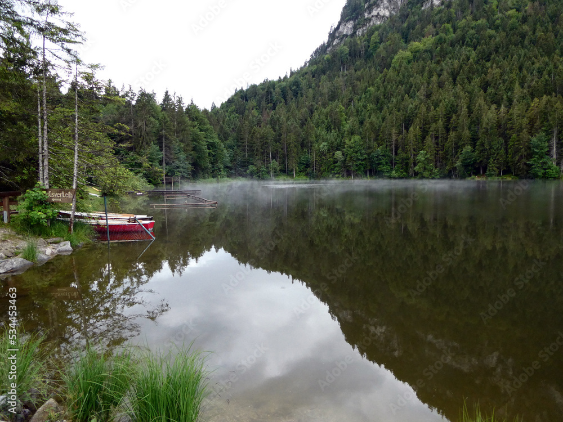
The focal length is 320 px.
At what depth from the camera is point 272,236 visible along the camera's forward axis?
16.0 m

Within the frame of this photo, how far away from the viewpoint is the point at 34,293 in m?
7.81

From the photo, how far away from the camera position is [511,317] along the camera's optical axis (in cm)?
696

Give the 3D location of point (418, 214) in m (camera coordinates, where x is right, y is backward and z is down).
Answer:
(9.18, -21.36, 0.21)

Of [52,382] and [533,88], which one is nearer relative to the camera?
[52,382]

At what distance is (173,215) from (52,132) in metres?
12.3

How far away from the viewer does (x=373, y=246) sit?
13172mm

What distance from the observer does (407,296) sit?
817 centimetres

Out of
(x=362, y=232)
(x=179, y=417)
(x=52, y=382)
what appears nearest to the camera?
(x=179, y=417)

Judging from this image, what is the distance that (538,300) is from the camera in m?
7.76

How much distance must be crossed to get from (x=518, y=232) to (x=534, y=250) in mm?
3482

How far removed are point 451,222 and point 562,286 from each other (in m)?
9.63

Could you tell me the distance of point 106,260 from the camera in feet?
36.9

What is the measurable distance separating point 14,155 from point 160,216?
12135mm

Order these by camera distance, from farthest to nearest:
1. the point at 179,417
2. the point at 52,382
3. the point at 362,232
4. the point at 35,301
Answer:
the point at 362,232
the point at 35,301
the point at 52,382
the point at 179,417

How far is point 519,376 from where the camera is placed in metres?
4.98

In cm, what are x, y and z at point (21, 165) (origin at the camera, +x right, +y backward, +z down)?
(-1100, -1347, -191)

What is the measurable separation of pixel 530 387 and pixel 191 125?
76916 millimetres

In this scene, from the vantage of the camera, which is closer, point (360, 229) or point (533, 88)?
point (360, 229)

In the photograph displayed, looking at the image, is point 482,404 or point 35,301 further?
point 35,301

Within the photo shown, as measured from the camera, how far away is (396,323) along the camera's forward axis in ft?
22.2

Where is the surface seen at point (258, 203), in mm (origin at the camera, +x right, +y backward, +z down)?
(-2302, -31422, -749)

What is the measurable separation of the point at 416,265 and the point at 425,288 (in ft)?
7.23
